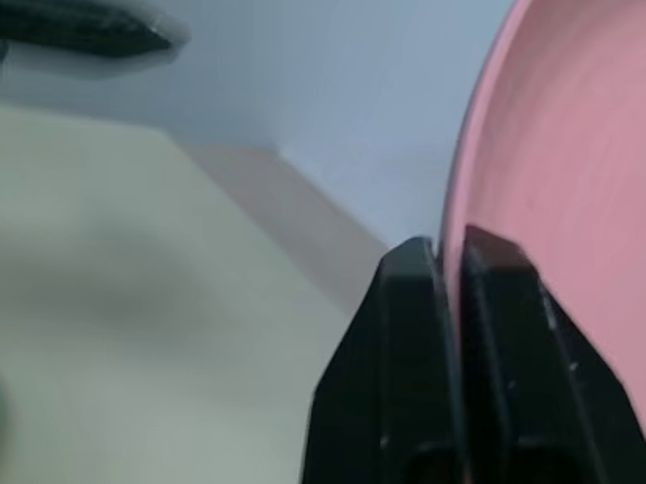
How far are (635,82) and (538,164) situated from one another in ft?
0.11

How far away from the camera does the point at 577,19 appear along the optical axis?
116 mm

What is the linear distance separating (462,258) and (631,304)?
6.1 cm

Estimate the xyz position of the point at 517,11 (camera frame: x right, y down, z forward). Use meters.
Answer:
(0.029, -0.034, 0.088)

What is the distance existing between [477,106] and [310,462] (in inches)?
2.07

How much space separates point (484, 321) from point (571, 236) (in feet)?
0.19

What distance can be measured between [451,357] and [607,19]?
0.09 meters

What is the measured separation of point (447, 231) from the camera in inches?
3.33

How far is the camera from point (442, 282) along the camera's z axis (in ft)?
0.25

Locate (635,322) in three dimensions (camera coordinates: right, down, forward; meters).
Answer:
(0.064, 0.017, 0.122)

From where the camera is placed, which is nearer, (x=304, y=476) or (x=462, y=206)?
(x=304, y=476)

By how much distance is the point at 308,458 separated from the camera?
0.06 metres

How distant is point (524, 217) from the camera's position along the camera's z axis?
0.12 metres

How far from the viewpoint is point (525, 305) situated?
0.07m

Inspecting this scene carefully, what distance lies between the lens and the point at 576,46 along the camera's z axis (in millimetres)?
118

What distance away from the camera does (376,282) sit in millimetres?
79

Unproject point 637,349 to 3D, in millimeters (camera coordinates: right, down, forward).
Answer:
(64, 22, 122)

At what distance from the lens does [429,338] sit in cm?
6.8

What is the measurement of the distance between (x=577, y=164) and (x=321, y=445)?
84mm
